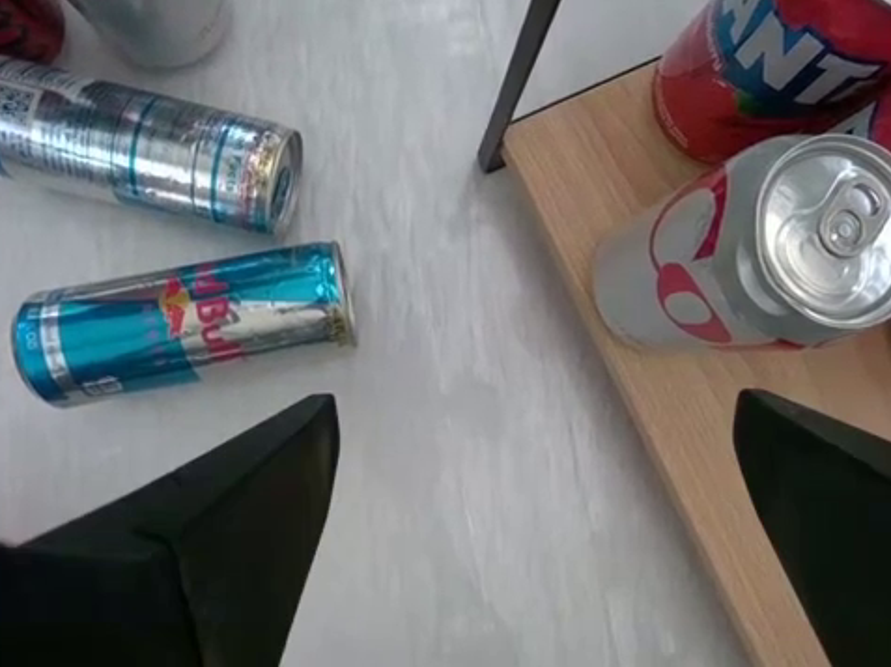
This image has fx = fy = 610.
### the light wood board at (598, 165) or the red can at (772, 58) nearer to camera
red can

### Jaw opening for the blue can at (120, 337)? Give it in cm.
4.9

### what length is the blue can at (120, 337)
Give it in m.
0.137

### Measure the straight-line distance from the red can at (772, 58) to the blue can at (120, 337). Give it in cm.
27.1

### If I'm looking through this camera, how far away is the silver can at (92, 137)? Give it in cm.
25.3

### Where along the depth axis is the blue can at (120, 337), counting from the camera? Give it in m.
0.251

